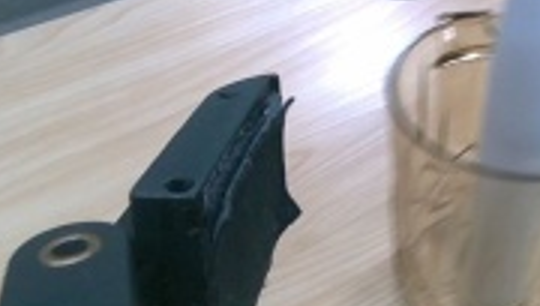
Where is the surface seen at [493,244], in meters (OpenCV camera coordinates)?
(0.065, 0.027, 0.184)

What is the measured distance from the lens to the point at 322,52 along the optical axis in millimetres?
373

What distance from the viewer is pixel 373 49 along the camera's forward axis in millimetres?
370

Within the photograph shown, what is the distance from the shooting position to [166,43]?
394mm

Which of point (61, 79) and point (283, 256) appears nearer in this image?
point (283, 256)

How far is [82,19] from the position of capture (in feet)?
1.373

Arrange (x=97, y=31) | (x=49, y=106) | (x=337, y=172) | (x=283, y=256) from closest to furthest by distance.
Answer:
(x=283, y=256) < (x=337, y=172) < (x=49, y=106) < (x=97, y=31)

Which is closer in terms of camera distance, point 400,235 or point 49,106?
point 400,235

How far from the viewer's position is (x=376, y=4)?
403 mm

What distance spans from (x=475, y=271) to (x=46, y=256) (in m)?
0.153

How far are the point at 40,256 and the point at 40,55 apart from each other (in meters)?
0.346

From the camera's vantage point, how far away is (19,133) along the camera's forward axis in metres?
0.351

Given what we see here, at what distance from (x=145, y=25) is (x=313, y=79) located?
116 mm

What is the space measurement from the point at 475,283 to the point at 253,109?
0.137 m

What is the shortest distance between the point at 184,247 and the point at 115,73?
0.316 m

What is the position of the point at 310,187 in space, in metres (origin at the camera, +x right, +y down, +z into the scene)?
(0.019, 0.015, 0.301)

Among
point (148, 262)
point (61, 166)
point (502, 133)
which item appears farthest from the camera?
point (61, 166)

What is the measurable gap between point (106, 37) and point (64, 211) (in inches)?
5.17

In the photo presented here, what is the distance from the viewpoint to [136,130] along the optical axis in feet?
1.123

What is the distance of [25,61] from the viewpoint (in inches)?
15.51

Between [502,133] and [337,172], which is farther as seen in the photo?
[337,172]

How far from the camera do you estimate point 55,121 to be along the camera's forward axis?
354mm

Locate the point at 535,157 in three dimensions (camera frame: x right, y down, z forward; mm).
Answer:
(68, 2, 159)
